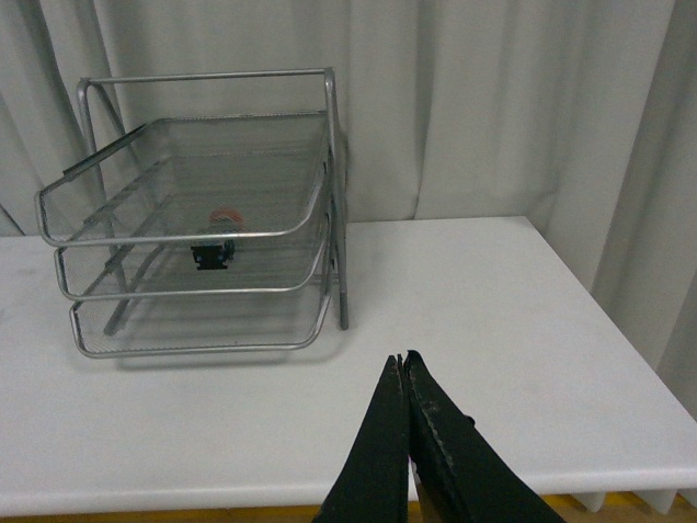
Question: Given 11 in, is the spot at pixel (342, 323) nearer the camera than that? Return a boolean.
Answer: False

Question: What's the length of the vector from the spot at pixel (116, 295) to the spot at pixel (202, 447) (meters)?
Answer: They're about 0.157 m apart.

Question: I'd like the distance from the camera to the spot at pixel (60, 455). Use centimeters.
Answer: About 37.2 cm from the camera.

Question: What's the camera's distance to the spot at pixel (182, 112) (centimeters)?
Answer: Approximately 62.4 cm.

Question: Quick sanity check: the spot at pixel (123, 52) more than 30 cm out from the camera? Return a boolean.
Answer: True

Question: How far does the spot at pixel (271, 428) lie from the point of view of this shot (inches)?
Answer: Estimated at 15.3 in.

